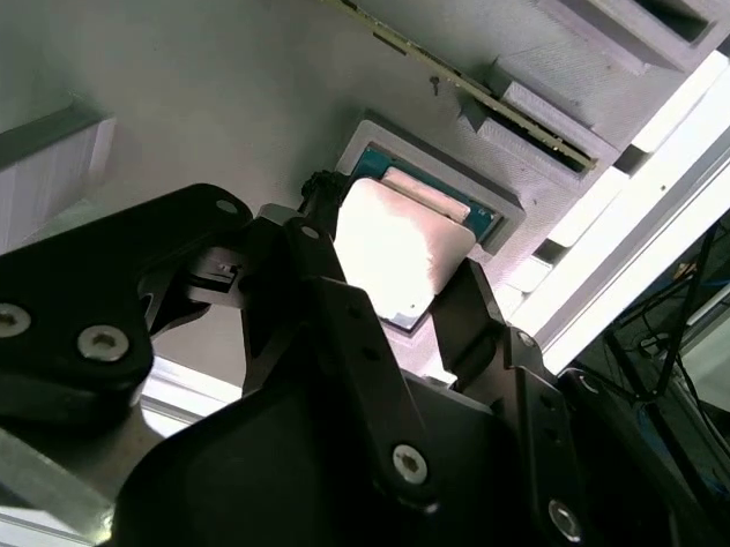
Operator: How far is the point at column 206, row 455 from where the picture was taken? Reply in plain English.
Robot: That's 2.4 inches.
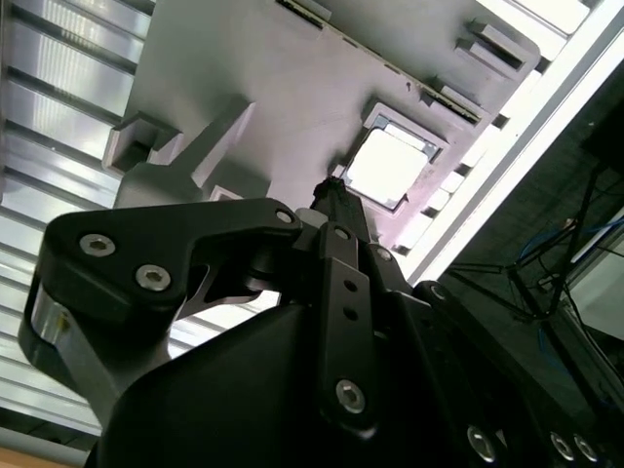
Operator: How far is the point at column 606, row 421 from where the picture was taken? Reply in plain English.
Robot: That's 31.2 inches.
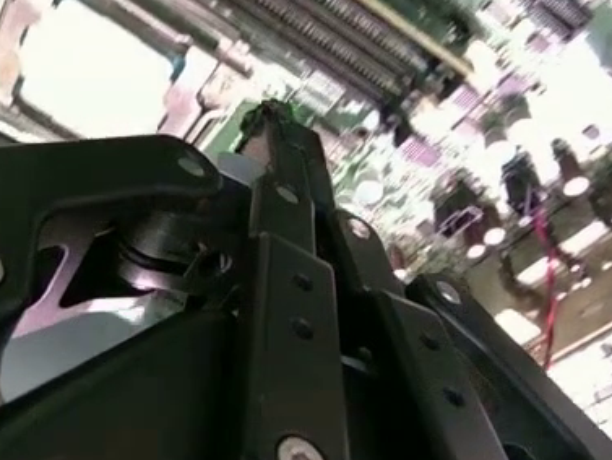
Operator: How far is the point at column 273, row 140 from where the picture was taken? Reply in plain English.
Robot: That's 5.8 inches.
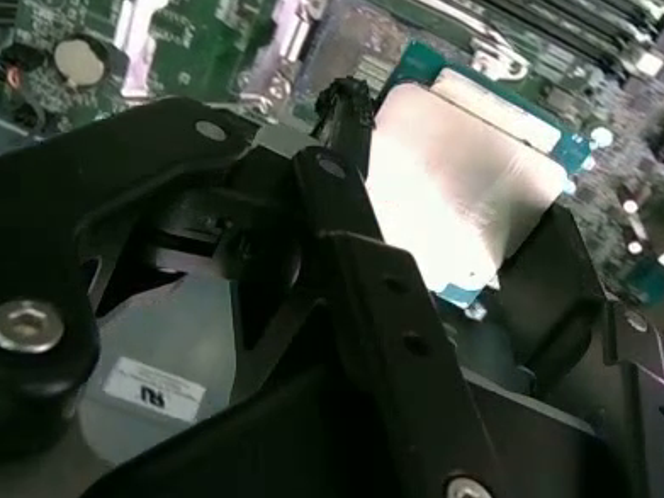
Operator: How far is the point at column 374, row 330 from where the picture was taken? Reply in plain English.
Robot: That's 3.1 inches.
